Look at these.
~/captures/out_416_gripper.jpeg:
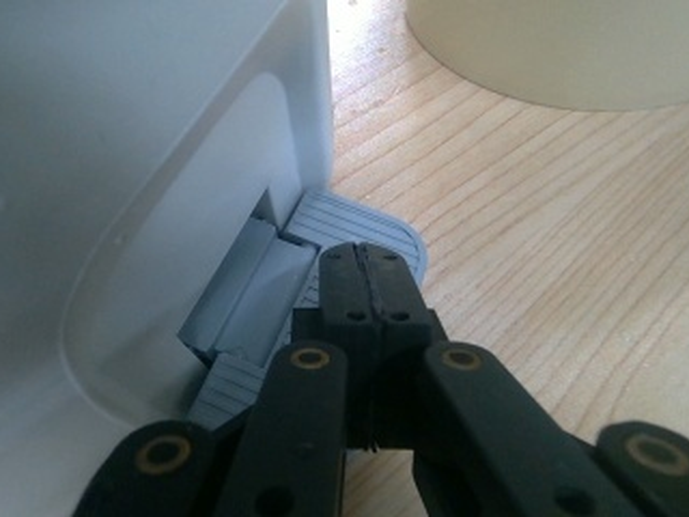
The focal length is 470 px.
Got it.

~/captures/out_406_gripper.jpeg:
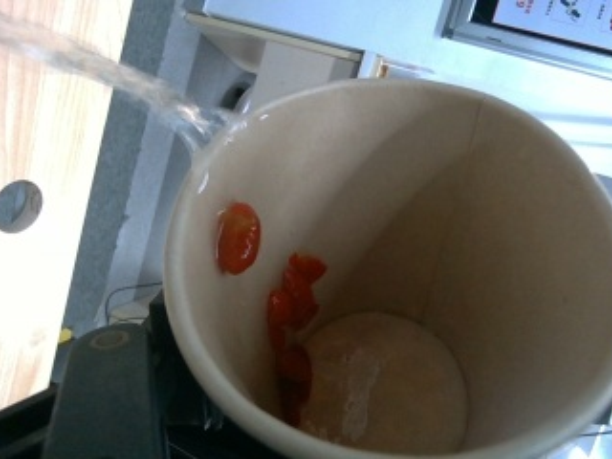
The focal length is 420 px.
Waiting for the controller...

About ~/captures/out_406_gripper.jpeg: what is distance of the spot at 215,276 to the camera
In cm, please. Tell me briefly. Depth: 8.9 centimeters.
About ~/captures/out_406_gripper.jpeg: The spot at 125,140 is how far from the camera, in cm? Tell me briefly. The camera is 142.0 centimeters from the spot at 125,140.
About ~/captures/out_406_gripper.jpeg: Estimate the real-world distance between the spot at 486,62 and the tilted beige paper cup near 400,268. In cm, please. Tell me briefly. Around 139.1 centimeters.
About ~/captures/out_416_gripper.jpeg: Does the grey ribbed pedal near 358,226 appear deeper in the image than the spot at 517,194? no
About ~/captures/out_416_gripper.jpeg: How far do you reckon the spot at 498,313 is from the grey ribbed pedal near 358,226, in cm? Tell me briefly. About 4.5 centimeters apart.
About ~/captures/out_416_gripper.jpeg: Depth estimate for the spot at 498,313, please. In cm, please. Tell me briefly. Depth: 12.9 centimeters.
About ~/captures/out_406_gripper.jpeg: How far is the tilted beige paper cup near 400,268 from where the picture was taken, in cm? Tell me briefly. Close to 16.0 centimeters.
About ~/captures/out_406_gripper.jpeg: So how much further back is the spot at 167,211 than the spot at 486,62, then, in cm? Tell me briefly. The spot at 167,211 is farther by 48.6 centimeters.
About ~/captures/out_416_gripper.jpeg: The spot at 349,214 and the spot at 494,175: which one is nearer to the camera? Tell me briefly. The spot at 349,214 is closer.
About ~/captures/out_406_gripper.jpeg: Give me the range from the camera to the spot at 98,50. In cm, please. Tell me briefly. Close to 42.2 centimeters.
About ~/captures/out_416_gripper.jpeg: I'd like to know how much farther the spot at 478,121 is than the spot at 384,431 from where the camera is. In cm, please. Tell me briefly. Something like 8.0 centimeters.
